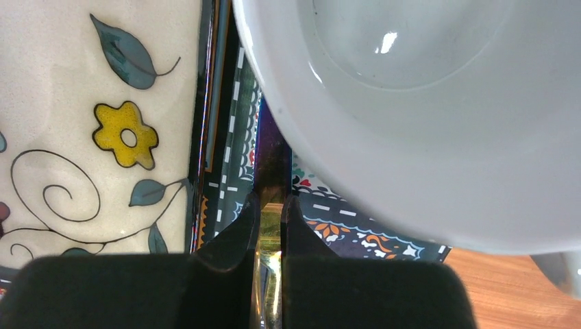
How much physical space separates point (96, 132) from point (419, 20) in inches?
5.76

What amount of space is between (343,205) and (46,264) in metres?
0.134

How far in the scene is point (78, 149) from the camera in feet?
0.461

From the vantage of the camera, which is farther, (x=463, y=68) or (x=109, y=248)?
(x=109, y=248)

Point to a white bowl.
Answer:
(425,103)

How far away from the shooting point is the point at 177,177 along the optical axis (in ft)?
0.439

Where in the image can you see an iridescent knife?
(273, 157)

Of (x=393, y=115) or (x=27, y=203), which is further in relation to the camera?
(x=27, y=203)

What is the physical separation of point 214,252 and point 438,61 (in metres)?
0.109

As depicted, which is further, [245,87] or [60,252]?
[60,252]

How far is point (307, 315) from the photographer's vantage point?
29 mm

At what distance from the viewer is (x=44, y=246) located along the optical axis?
167 millimetres

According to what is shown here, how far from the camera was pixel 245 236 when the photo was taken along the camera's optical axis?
90 millimetres

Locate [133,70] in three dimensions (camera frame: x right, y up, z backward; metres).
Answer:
(-0.063, 0.037, -0.120)

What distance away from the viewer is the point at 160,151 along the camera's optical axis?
131 mm

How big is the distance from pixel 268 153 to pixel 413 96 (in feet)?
0.218

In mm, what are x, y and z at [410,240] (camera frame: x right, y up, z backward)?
(66, -42, -157)

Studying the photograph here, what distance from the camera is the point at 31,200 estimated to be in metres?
0.157

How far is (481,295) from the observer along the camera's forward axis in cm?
18.0
